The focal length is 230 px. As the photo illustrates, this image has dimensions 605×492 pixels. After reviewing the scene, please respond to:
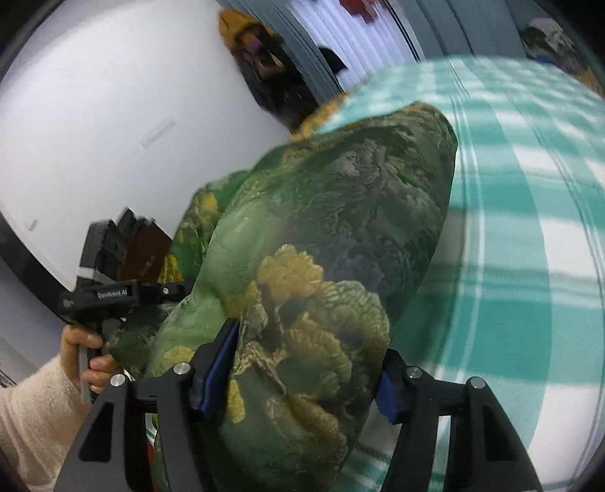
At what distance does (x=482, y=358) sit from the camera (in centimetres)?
11.4

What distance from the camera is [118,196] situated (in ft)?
3.830

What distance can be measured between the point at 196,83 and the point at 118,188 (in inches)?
43.86

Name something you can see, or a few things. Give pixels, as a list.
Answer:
- teal-and-white checked bedspread (529, 265)

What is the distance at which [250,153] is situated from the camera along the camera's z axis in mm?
1997

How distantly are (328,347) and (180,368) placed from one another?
2.06 inches

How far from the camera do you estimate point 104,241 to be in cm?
16.8

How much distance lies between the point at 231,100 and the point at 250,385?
2318mm

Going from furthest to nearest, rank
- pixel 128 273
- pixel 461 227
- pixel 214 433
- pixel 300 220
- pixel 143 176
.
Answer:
pixel 143 176 → pixel 128 273 → pixel 461 227 → pixel 300 220 → pixel 214 433

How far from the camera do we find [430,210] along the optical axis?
10.1cm

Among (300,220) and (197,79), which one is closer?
(300,220)

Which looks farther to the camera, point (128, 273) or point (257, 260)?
point (128, 273)

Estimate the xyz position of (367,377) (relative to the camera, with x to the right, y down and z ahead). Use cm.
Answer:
(2.4, 4.1, 7.4)

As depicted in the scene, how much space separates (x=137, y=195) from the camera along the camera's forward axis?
125.7 cm

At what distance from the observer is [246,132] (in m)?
1.911

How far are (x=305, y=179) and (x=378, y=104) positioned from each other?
72.5 centimetres

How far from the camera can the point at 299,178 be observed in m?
0.111

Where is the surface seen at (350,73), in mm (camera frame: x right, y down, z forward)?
(678, -2490, 2287)
